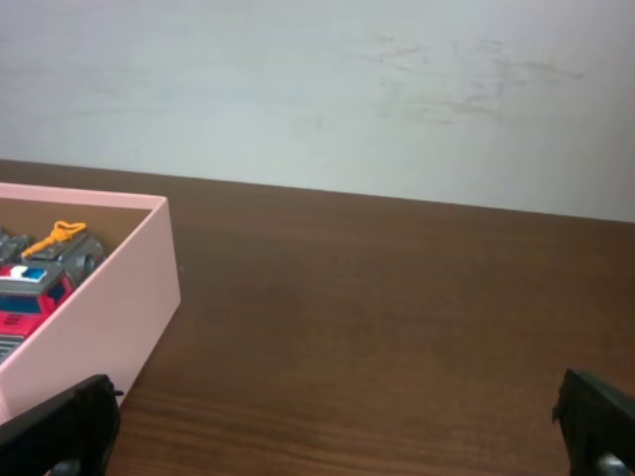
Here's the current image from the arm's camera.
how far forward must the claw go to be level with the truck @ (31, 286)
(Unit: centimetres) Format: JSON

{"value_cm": 17}

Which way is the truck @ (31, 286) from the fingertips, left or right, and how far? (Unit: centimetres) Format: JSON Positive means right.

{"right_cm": -20}

